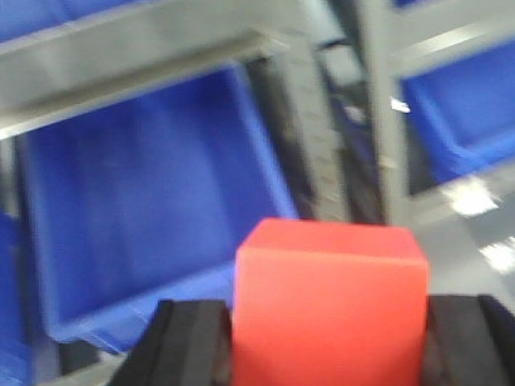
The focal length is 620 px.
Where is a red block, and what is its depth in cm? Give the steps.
Location: (331, 293)
Edge pixels: (233, 325), (423, 338)
Apparent size = sqrt((423 - 233)^2 + (338 - 325)^2) = 190 px
Actual size ≈ 3.1 cm
Depth = focal length * actual size / apparent size = 620 * 3.1 / 190 = 10.1 cm
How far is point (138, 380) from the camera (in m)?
0.089
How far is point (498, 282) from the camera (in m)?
1.237
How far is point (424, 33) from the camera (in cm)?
75.8
